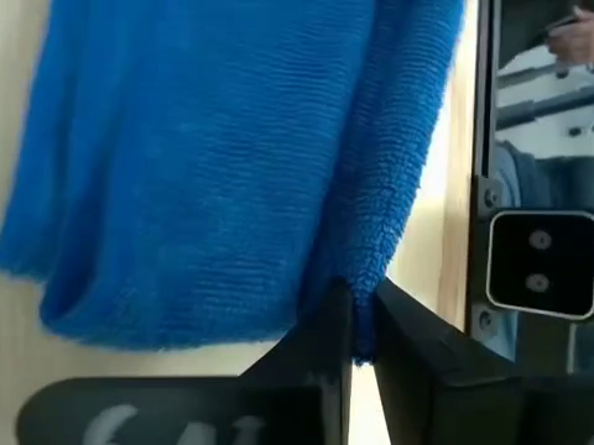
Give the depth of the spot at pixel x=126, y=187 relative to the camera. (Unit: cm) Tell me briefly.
Its depth is about 9.0 cm.
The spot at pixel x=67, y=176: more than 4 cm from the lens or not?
Yes.
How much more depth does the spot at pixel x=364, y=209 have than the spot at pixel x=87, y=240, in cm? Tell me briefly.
Close to 2.0 cm.
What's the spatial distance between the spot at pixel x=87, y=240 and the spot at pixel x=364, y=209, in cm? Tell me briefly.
Looks like 6.6 cm.
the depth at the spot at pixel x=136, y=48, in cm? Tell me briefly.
Close to 9.2 cm.
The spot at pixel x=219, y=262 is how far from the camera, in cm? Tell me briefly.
Looks like 10.0 cm.
